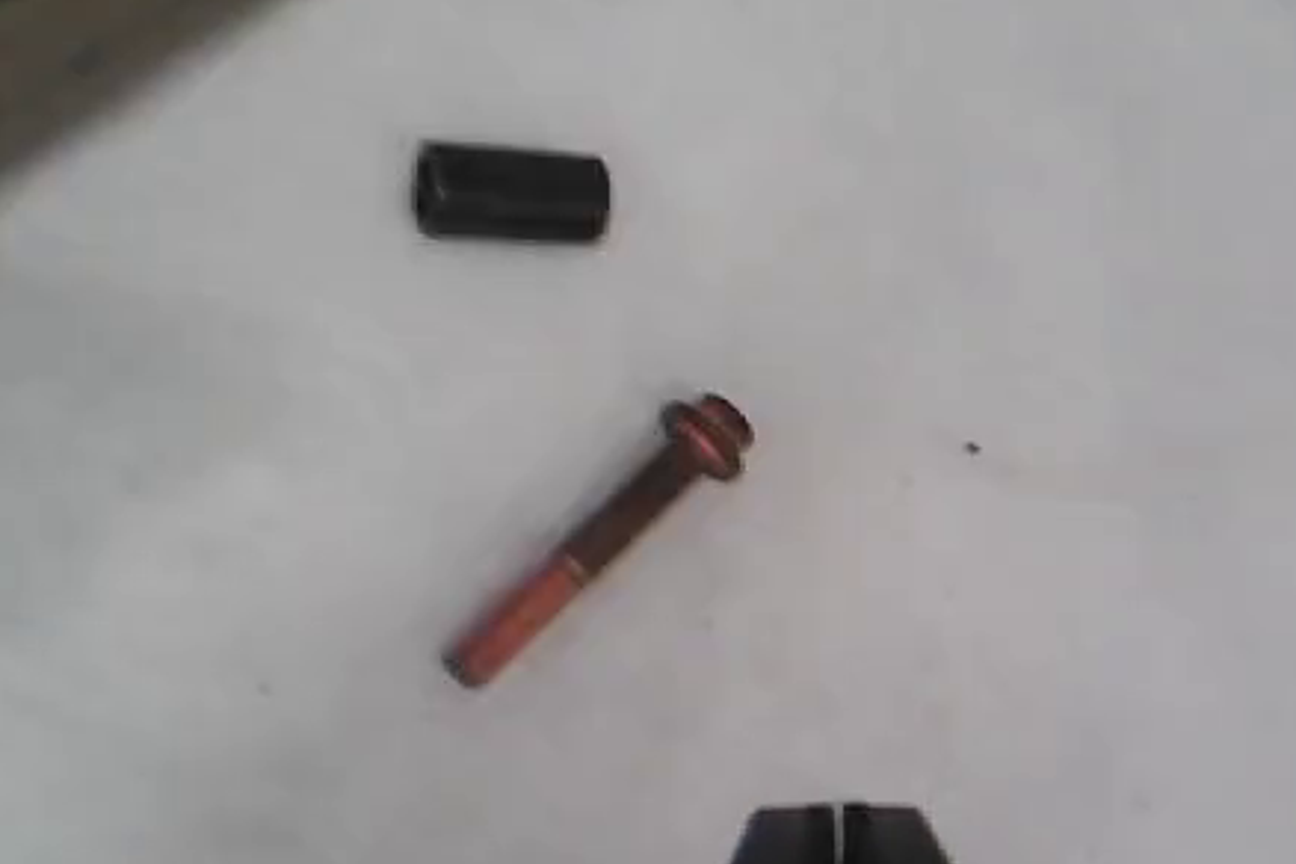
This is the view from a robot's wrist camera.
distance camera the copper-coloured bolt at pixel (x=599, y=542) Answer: 28.9 cm
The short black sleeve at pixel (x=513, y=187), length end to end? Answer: 3.9 cm
